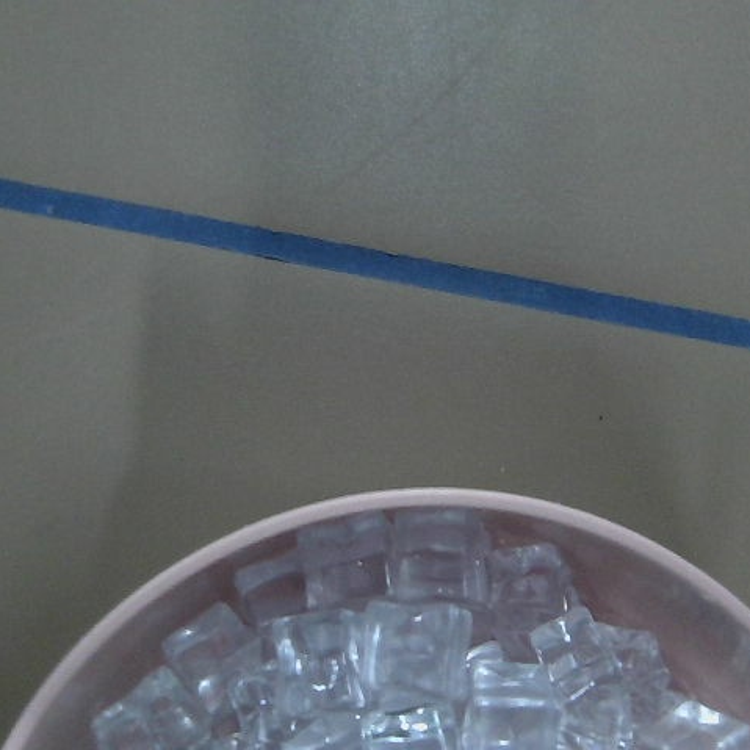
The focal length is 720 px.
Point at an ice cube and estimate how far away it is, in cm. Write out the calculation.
Location: (345, 550)
Edge pixels: (303, 567), (385, 553)
Apparent span = √((385 - 303)² + (567 - 553)²) = 83 px
Actual span ≈ 2.3 cm
Distance from the camera = focal length × actual span / apparent span = 720 × 2.3 / 83 = 20.0 cm
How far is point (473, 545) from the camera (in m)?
0.191
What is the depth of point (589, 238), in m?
0.254
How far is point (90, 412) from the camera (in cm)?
24.9
